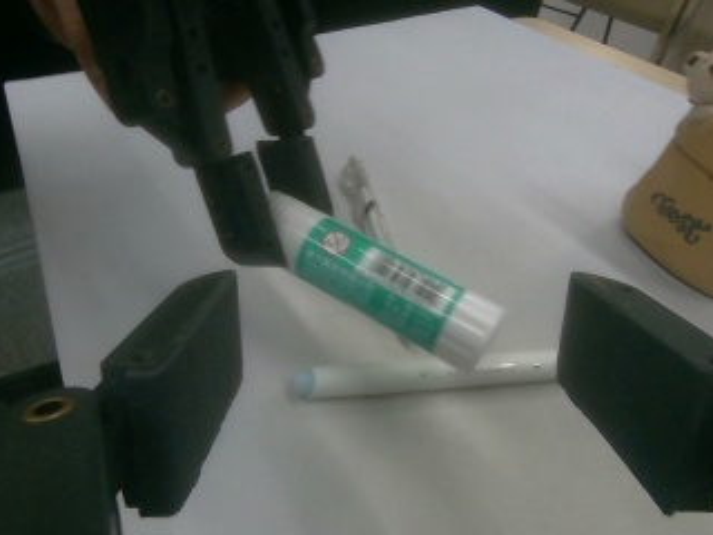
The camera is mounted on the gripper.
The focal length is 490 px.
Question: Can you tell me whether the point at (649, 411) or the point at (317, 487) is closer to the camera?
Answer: The point at (649, 411)

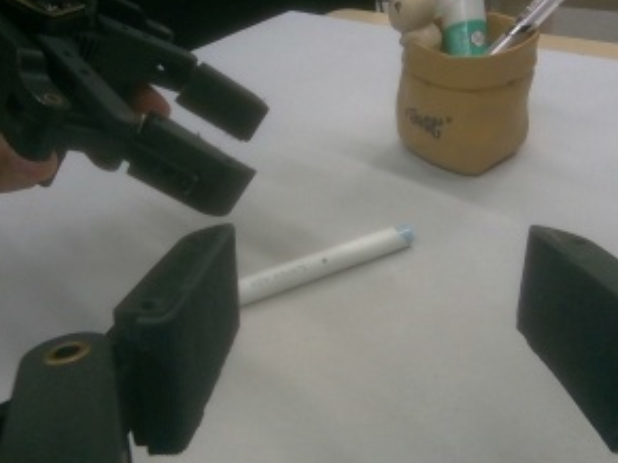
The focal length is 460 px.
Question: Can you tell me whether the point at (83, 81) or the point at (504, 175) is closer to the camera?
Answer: The point at (83, 81)

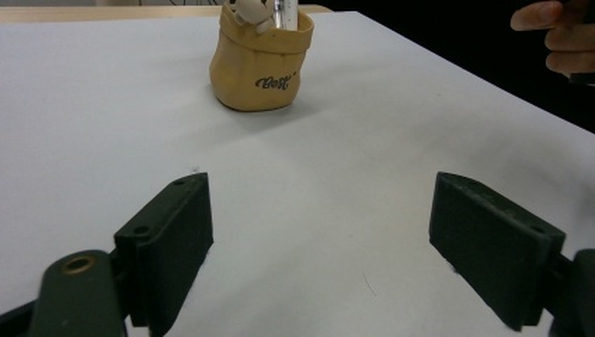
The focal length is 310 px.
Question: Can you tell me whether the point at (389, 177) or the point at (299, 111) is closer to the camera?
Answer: The point at (389, 177)

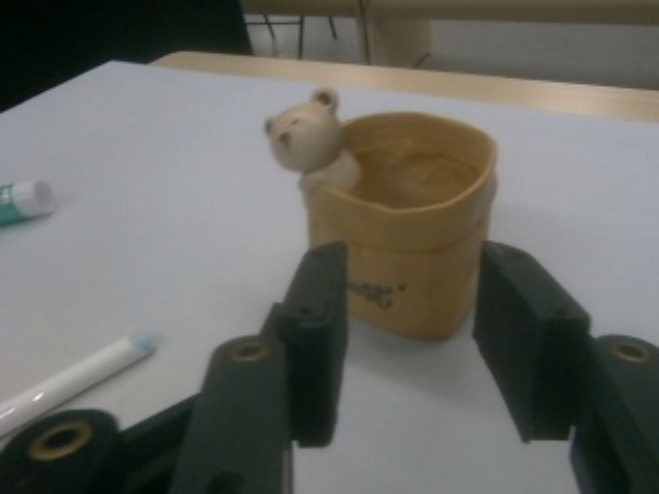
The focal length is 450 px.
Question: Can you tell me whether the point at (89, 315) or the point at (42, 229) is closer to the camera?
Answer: The point at (89, 315)

